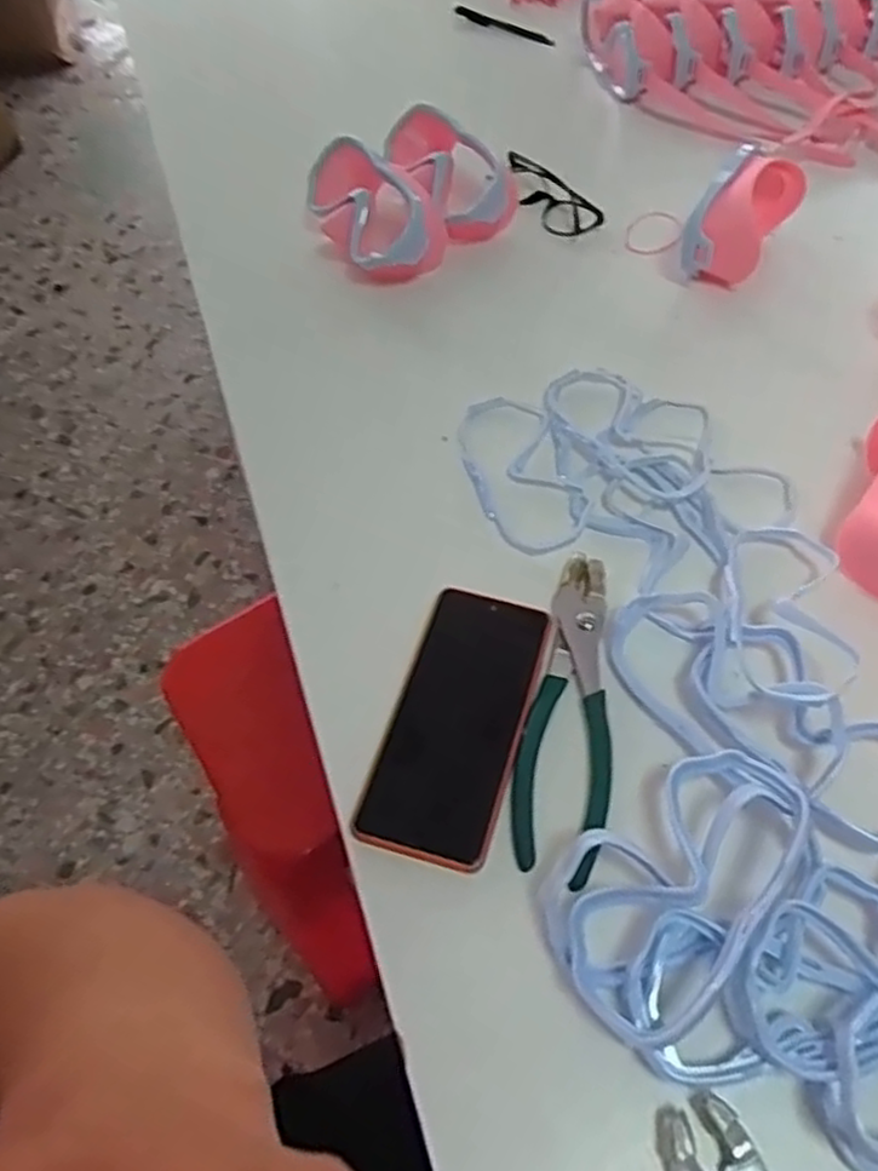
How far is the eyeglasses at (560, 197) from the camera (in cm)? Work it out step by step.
Edges: (508, 152), (603, 226)
Actual size across the view ≈ 11.6 cm
Apparent size = √((603 − 508)² + (226 − 152)²) = 120 px
Focal length ≈ 810 px
Distance from the camera = focal length × actual size / apparent size = 810 × 11.6 / 120 = 78.3 cm
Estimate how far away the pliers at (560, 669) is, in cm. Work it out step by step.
Edges: (573, 558), (573, 893)
Actual size across the view ≈ 20.4 cm
Apparent size = 893 − 558 = 335 px
Distance from the camera = focal length × actual size / apparent size = 810 × 20.4 / 335 = 49.3 cm
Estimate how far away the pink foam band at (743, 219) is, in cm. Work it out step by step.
Edges: (780, 157), (696, 280)
Actual size across the view ≈ 13.3 cm
Apparent size = √((780 − 696)² + (280 − 157)²) = 149 px
Distance from the camera = focal length × actual size / apparent size = 810 × 13.3 / 149 = 72.3 cm
